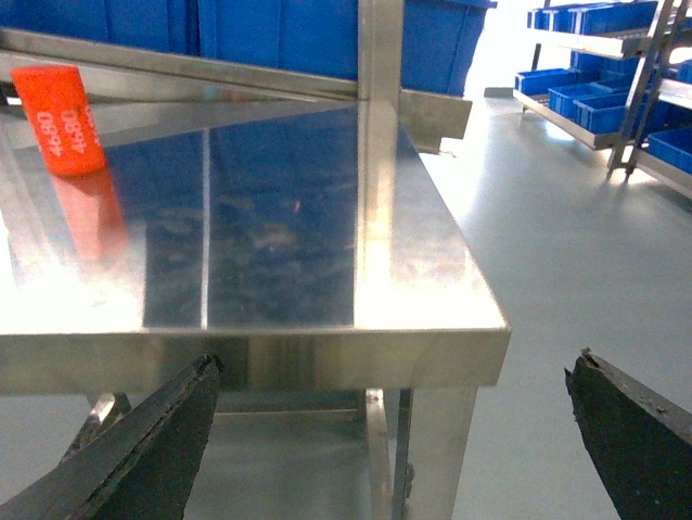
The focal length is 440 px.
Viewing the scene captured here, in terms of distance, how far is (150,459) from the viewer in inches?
2.91

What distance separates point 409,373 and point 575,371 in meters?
0.120

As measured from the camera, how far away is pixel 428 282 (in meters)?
0.226

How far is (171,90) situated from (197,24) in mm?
173

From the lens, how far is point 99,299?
223 mm

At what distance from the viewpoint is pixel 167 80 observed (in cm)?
68.7

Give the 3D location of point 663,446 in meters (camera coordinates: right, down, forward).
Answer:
(0.053, 0.031, 0.071)

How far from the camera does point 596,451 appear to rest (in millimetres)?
87

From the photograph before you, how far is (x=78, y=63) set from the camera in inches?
26.74

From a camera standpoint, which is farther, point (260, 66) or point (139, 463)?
point (260, 66)

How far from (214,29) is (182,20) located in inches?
3.39

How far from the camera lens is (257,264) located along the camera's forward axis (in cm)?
24.8

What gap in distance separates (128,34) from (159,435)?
2.861ft

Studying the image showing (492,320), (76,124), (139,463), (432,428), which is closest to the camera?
(139,463)

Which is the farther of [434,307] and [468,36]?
[468,36]

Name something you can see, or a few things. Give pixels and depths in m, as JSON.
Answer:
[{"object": "capacitor", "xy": [62, 104], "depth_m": 0.356}]

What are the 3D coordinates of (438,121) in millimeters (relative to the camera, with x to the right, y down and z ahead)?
(160, -241, 752)

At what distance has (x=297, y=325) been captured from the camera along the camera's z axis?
0.203 meters
